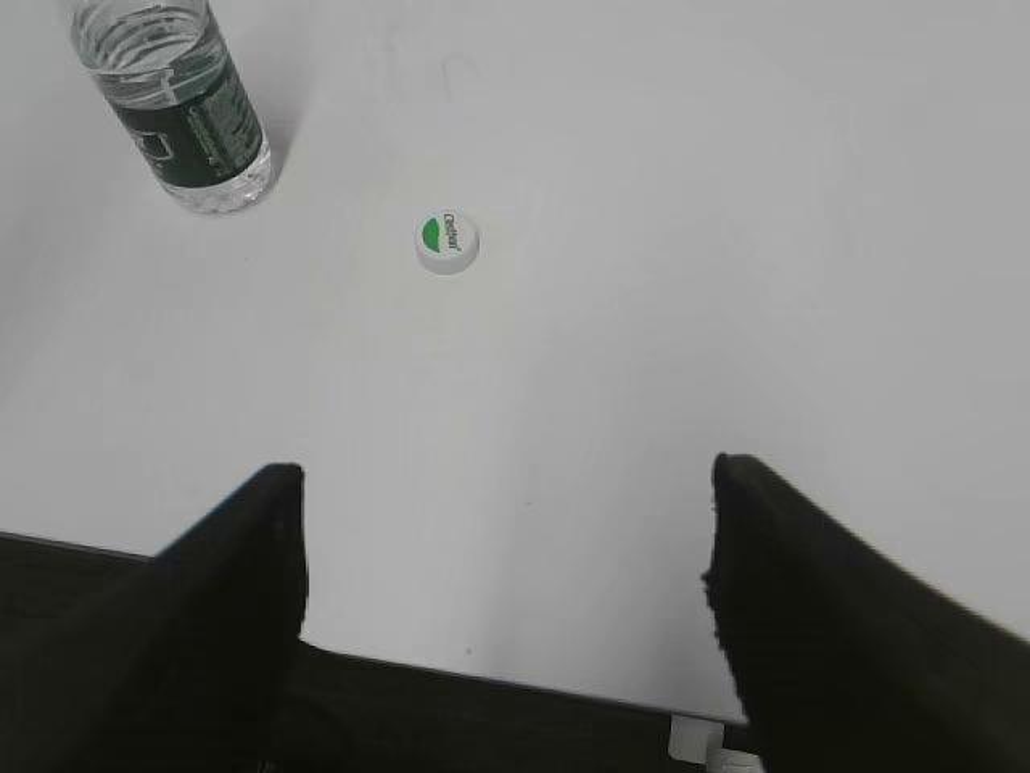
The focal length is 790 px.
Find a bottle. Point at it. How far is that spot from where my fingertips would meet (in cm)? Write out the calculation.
Where the fingertips would meet: at (511, 523), depth ≈ 12.1 cm
Bottle: at (155, 55), depth ≈ 32.8 cm
Ahead = object depth - fingertip depth = 32.8 - 12.1 = 20.7 cm
Right of the fingertips ≈ -14.9 cm
Down from the fingertips ≈ -15.0 cm
Total distance = sqrt(ahead^2 + right^2 + down^2) = sqrt(20.7^2 + (-14.9)^2 + (-15.0)^2) = 29.6 cm
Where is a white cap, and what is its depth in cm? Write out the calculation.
Position in the image: (444, 237)
Edge pixels: (447, 210), (447, 274)
Size in the image = 274 - 210 = 64 px
True size ≈ 3.2 cm
Depth = focal length * true size / size in the image = 790 * 3.2 / 64 = 39.5 cm
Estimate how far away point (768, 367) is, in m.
0.37
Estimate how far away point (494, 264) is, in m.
0.39
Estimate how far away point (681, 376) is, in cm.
36.4
